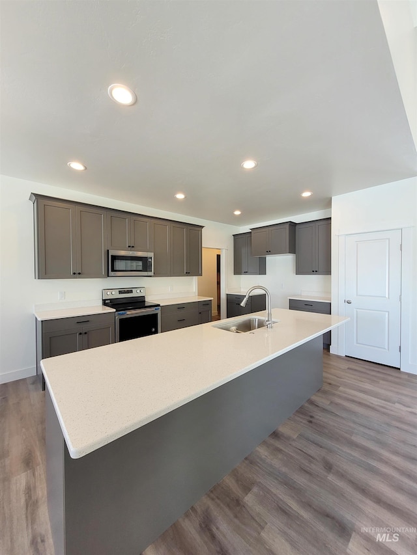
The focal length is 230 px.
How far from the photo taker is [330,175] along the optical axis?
9.49 feet

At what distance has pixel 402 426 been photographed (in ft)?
6.82

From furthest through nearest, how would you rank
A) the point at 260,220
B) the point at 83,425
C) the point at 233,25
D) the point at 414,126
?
1. the point at 260,220
2. the point at 414,126
3. the point at 233,25
4. the point at 83,425

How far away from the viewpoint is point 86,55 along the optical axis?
127cm

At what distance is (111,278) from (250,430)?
3.05 metres

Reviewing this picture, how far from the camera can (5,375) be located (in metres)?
2.93

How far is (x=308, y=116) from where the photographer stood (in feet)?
5.77

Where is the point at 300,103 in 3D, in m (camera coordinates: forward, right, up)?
(1.62, 0.65, 1.24)

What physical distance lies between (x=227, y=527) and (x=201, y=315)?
334 cm

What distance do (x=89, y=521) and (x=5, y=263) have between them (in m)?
3.16

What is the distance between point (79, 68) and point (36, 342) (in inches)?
126

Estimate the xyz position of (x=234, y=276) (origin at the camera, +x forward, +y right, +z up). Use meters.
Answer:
(6.18, 0.70, 0.04)

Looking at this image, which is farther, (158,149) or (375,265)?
(375,265)

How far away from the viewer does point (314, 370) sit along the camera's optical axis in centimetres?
259

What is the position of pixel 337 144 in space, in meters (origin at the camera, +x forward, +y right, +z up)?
(2.16, 1.22, 1.26)

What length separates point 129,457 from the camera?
1.06 m

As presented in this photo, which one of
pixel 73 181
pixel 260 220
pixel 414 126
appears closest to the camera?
pixel 414 126

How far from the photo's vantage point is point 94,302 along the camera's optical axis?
3.62 m

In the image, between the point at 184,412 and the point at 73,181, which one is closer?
the point at 184,412

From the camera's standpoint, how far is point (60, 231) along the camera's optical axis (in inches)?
120

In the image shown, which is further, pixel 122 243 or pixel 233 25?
pixel 122 243

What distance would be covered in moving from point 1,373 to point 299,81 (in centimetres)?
434

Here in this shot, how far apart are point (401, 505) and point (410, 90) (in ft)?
9.94
